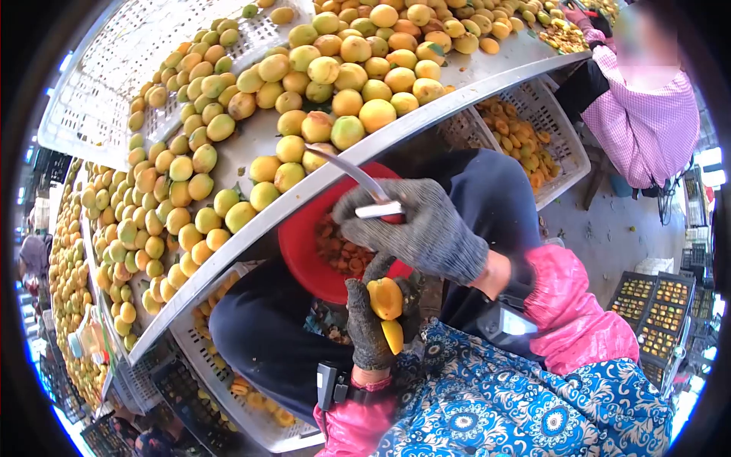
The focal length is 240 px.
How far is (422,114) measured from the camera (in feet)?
0.90

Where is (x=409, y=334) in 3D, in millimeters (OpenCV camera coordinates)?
(43, 113, 271)

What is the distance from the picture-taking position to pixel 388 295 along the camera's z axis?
0.873ft

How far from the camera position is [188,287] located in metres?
0.27

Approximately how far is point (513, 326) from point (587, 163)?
0.67m

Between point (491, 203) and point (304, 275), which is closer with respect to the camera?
point (491, 203)

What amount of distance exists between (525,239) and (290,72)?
0.42m

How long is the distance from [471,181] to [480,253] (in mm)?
128

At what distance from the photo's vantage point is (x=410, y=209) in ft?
0.59

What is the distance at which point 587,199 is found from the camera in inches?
27.12

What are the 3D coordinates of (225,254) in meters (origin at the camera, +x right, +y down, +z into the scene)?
(-0.201, 0.015, 0.273)

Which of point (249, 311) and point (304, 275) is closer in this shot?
point (249, 311)

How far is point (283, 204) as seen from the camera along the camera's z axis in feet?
0.89

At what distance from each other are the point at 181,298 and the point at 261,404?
1.618ft

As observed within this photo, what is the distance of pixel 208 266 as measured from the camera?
27.2cm

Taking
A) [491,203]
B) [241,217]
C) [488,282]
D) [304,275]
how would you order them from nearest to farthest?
[488,282] → [491,203] → [241,217] → [304,275]

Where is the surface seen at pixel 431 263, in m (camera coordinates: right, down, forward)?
(0.044, 0.016, 0.178)

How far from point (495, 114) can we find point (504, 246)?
615 millimetres

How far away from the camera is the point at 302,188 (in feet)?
0.89

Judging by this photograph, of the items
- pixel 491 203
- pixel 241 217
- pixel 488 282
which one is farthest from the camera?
pixel 241 217

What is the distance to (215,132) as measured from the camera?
0.29 metres

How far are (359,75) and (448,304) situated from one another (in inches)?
14.99
